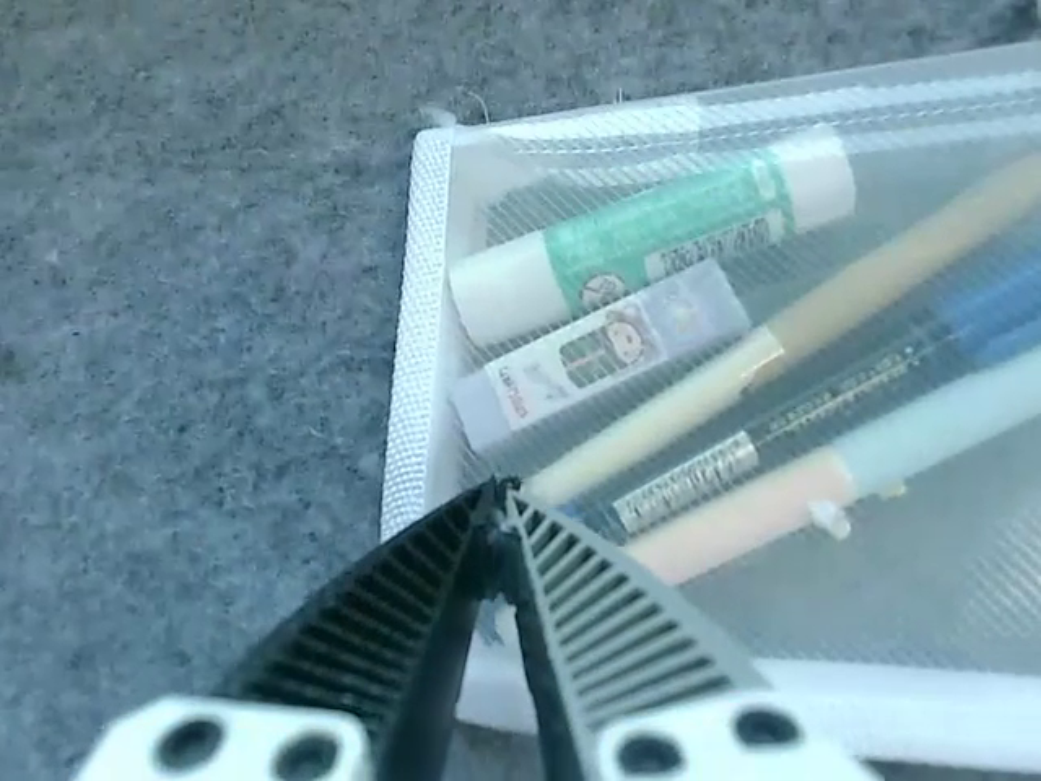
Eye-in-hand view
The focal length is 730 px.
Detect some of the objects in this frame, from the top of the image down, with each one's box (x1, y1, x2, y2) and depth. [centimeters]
- clear mesh pouch: [382, 44, 1041, 771]; 14.1 cm
- green glue stick: [449, 125, 856, 347]; 15.2 cm
- beige pen: [525, 153, 1041, 506]; 14.1 cm
- dark blue pen: [595, 255, 1041, 537]; 13.6 cm
- small white eraser: [452, 260, 751, 454]; 14.4 cm

